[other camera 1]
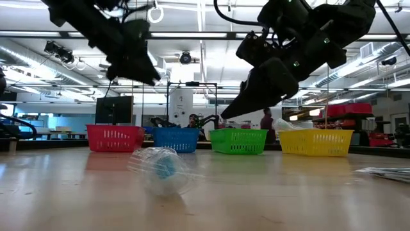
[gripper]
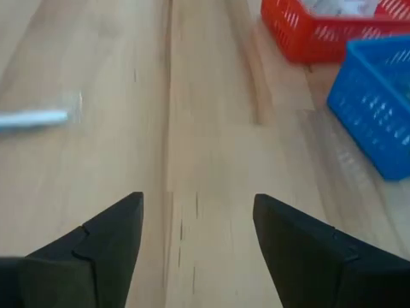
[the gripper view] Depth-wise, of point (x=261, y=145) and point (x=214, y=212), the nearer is point (x=214, y=212).
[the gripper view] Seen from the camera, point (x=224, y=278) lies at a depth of 16.4 cm.
